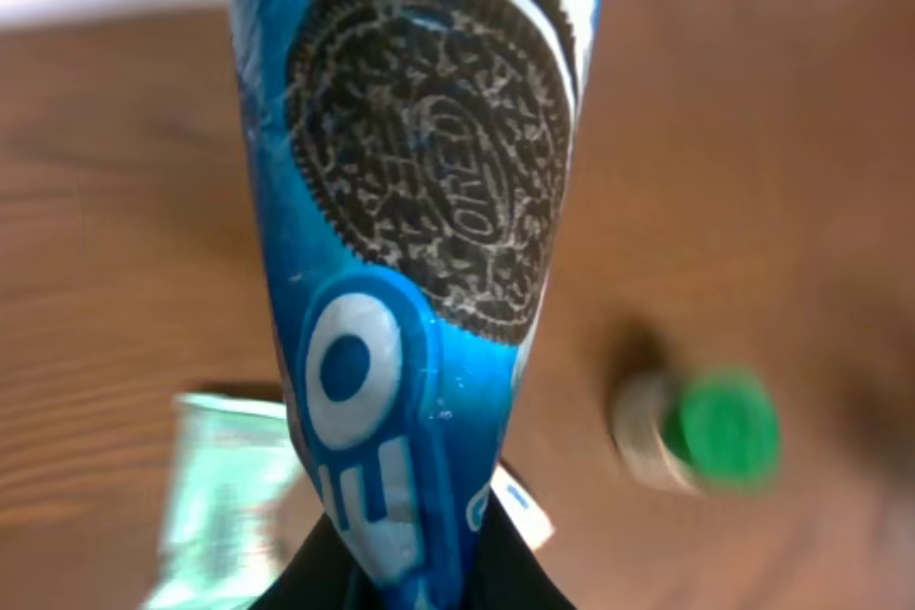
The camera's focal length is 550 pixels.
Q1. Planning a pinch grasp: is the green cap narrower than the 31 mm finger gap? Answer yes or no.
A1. no

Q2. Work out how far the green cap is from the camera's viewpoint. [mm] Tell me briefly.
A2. The distance from the camera to the green cap is 318 mm.

